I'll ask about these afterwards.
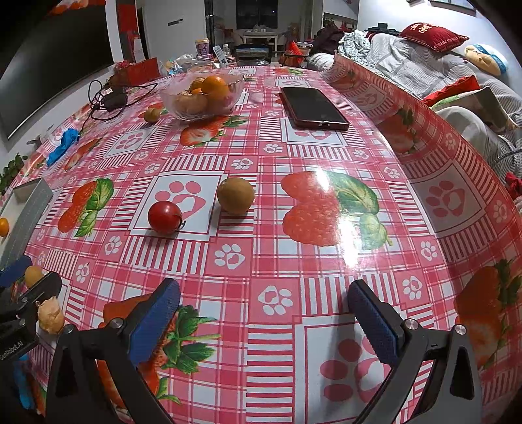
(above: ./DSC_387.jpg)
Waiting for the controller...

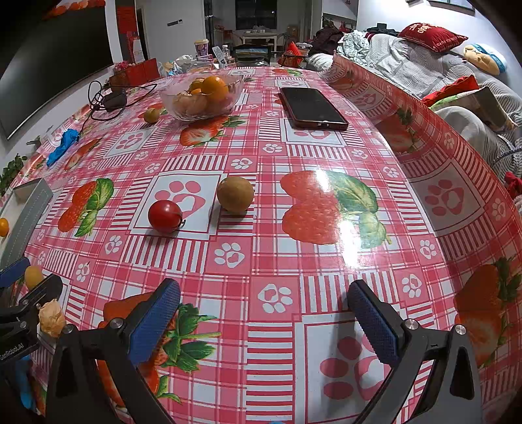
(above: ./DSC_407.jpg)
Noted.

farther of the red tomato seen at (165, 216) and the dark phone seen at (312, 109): The dark phone.
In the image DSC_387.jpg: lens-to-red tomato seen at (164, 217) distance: 12.0 centimetres.
